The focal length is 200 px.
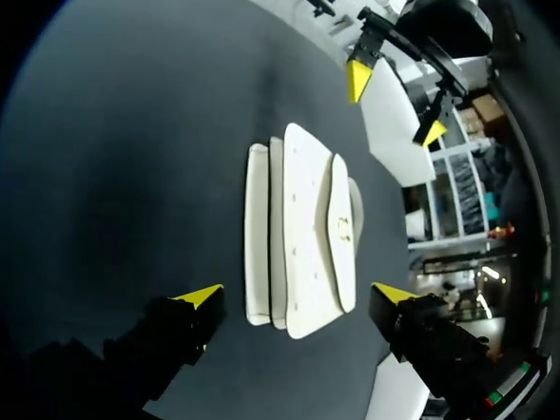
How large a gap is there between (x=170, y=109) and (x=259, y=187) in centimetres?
12.5

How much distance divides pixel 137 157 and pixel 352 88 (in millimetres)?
195

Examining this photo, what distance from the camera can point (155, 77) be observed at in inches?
5.84

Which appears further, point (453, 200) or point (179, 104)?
point (453, 200)

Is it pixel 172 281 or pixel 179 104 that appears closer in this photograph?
pixel 172 281

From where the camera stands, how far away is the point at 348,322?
0.29m

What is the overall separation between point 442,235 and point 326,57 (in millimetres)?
2480

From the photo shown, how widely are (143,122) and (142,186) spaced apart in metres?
0.06

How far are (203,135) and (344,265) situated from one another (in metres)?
0.20

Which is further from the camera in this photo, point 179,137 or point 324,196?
point 324,196

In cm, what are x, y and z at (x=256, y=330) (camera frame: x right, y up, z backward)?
(-2.7, -12.4, -18.1)

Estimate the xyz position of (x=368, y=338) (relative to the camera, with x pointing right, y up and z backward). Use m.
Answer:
(0.181, -0.273, -0.331)

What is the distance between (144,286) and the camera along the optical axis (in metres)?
0.12

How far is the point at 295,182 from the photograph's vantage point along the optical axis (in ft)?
0.58

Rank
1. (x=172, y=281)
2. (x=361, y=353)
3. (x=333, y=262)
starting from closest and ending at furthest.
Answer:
(x=172, y=281) → (x=333, y=262) → (x=361, y=353)

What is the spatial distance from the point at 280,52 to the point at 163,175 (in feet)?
1.08

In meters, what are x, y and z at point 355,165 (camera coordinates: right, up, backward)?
(0.158, 0.095, -0.400)

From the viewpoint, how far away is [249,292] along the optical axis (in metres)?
0.18

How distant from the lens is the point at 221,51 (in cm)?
21.3

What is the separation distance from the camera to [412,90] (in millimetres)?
2077

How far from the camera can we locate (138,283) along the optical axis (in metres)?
0.12

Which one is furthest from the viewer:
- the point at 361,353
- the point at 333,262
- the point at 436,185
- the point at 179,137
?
the point at 436,185

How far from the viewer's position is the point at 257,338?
0.18 metres
